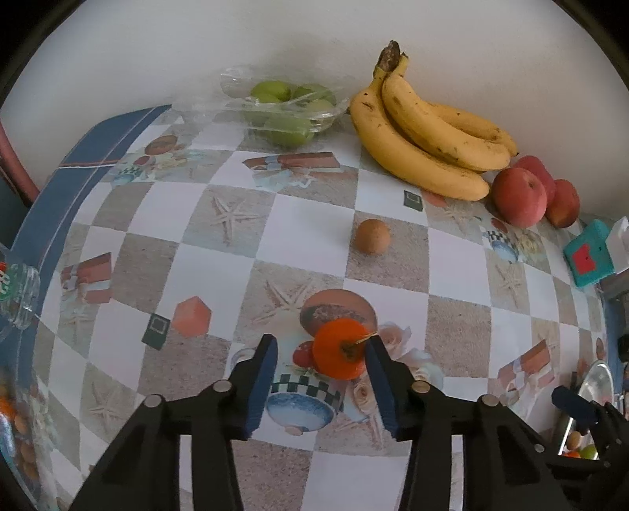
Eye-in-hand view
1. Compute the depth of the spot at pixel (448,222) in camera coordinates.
roughly 20.4 centimetres
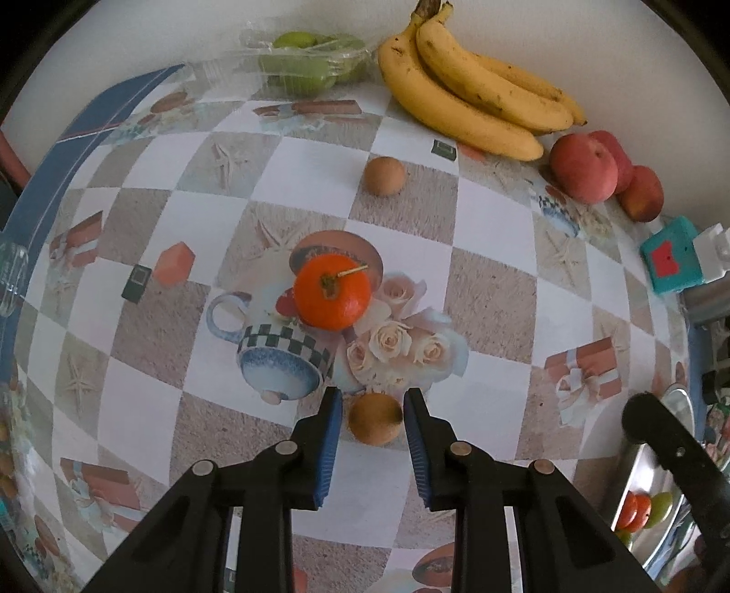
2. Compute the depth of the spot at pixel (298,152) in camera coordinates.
roughly 17.0 centimetres
